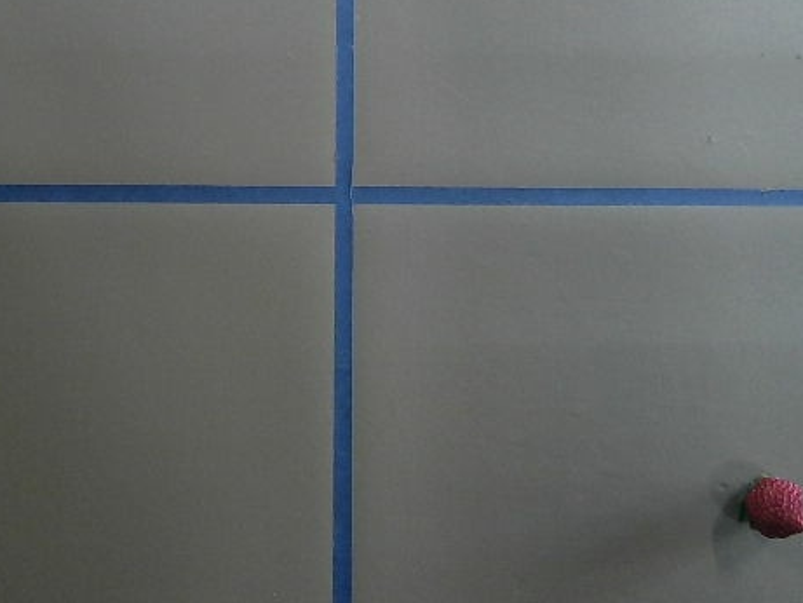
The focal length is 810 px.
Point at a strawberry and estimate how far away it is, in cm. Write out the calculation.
Pixel: (776, 504)
Opposite edges: (776, 478), (776, 537)
Apparent size = 537 - 478 = 59 px
Physical size ~ 3.0 cm
Distance = focal length * physical size / apparent size = 810 * 3.0 / 59 = 41.2 cm
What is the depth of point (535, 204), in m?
0.451
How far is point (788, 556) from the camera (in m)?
0.439
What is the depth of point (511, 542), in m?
0.434
